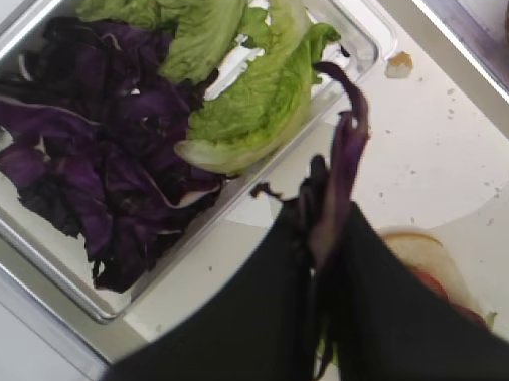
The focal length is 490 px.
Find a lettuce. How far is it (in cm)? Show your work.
Pixel: (239, 126)
Opposite edges: (221, 172), (301, 3)
Apparent span = sqrt((301 - 221)**2 + (172 - 3)**2) = 187 px
True span ~ 10.0 cm
Depth = focal length * true span / apparent span = 490 * 10.0 / 187 = 26.2 cm
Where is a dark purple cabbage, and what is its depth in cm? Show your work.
Pixel: (90, 113)
Opposite edges: (25, 54), (194, 217)
Apparent span = sqrt((194 - 25)**2 + (217 - 54)**2) = 235 px
True span ~ 11.6 cm
Depth = focal length * true span / apparent span = 490 * 11.6 / 235 = 24.2 cm
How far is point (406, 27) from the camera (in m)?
0.28
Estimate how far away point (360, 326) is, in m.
0.07
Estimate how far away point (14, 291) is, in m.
0.28
